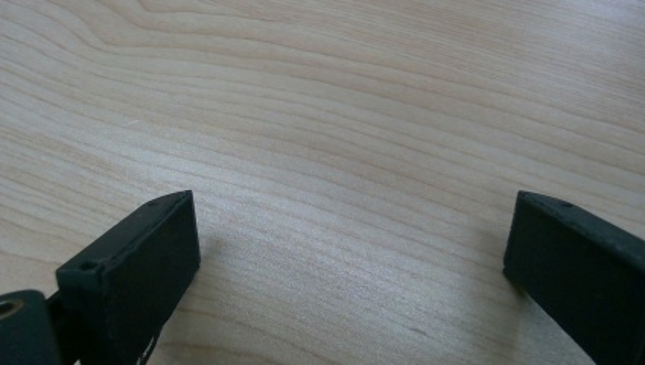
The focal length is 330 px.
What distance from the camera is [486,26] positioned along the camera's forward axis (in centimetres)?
14.5

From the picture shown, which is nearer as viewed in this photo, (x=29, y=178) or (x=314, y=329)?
(x=314, y=329)

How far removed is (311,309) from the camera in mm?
94

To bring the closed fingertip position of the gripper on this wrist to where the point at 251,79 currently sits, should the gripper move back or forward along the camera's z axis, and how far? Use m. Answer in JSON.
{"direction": "forward", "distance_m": 0.020}

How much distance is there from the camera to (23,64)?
0.449 ft

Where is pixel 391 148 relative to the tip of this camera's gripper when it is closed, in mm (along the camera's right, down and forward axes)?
(16, -19, 5)

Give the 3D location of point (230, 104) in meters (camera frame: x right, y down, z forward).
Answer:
(-0.035, -0.030, 0.127)

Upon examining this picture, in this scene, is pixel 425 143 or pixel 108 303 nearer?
pixel 108 303

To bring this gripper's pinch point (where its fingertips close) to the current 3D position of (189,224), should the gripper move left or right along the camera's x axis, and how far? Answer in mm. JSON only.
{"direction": "left", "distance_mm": 41}

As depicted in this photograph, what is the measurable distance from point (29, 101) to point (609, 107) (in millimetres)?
224

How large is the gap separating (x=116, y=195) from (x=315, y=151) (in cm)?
6.9

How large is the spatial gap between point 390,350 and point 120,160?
107 millimetres

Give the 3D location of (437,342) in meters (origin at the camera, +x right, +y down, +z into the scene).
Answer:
(0.032, 0.044, 0.090)

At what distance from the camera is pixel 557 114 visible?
12.4cm

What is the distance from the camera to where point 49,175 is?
11.4 cm

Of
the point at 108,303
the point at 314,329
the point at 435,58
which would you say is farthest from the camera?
the point at 435,58

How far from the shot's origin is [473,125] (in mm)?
122

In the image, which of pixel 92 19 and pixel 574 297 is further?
pixel 92 19

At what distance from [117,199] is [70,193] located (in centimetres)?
1.7

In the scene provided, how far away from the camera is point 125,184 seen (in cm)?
11.2

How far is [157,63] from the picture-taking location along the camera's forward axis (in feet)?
0.448

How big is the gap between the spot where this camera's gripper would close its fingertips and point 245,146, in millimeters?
41

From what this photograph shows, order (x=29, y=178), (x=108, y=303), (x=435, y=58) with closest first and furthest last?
(x=108, y=303)
(x=29, y=178)
(x=435, y=58)

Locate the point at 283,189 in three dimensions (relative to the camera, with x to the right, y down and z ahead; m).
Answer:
(-0.013, 0.002, 0.111)

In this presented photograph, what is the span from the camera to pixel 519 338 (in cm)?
9.0

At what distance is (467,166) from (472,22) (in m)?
0.076

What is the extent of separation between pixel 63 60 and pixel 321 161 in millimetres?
119
